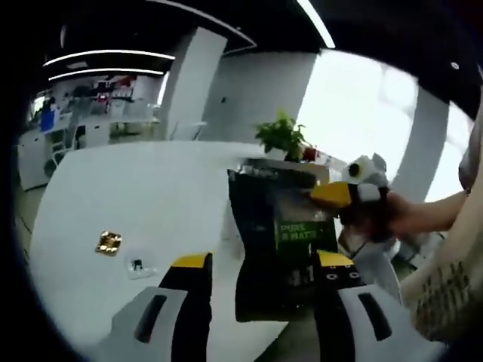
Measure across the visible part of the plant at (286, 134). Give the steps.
Physical size ≈ 35.0 cm
Endpoints: (256, 127), (304, 139)
Size in the image = sqrt((304 - 256)^2 + (139 - 127)^2) = 49 px
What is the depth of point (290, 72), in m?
2.20
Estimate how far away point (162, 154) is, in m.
0.76
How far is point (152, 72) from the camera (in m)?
3.09
